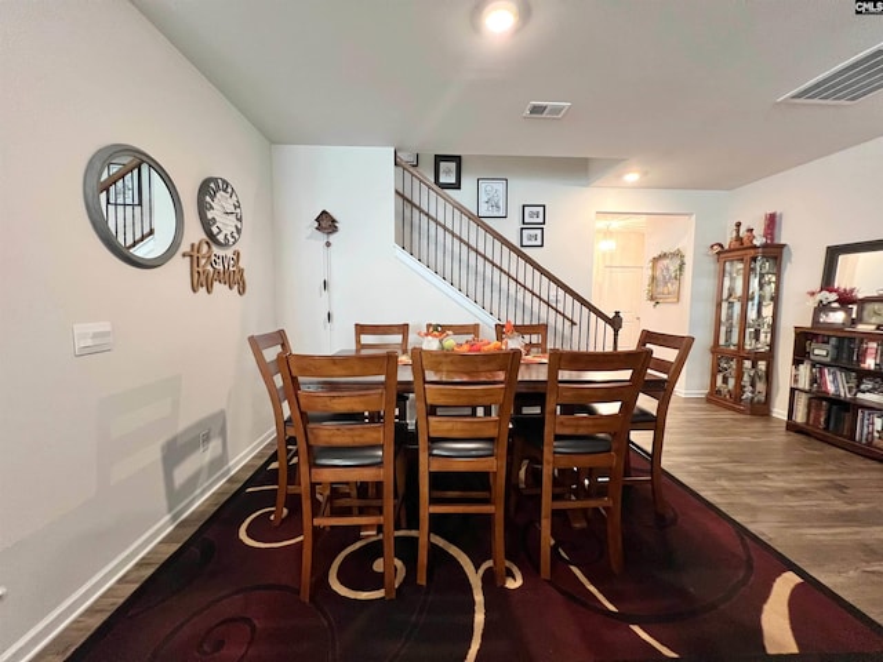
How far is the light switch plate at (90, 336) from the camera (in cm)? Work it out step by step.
Opposite edges: (73, 338), (113, 338)
Actual size ≈ 16.6 cm
Size in the image = 113 - 73 = 40 px
Focal length ≈ 370 px
Depth = focal length · actual size / size in the image = 370 · 16.6 / 40 = 153.6 cm
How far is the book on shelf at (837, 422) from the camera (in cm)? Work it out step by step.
Opposite edges: (837, 404), (838, 435)
Actual size ≈ 27.2 cm
Size in the image = √((838 - 837)² + (435 - 404)²) = 31 px
Depth = focal length · actual size / size in the image = 370 · 27.2 / 31 = 324.6 cm
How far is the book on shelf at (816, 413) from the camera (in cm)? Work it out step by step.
Opposite edges: (820, 398), (815, 428)
Actual size ≈ 27.0 cm
Size in the image = √((820 - 815)² + (428 - 398)²) = 30 px
Depth = focal length · actual size / size in the image = 370 · 27.0 / 30 = 333.0 cm
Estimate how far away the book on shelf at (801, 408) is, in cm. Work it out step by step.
Opposite edges: (802, 391), (799, 423)
Actual size ≈ 29.4 cm
Size in the image = √((802 - 799)² + (423 - 391)²) = 32 px
Depth = focal length · actual size / size in the image = 370 · 29.4 / 32 = 339.9 cm
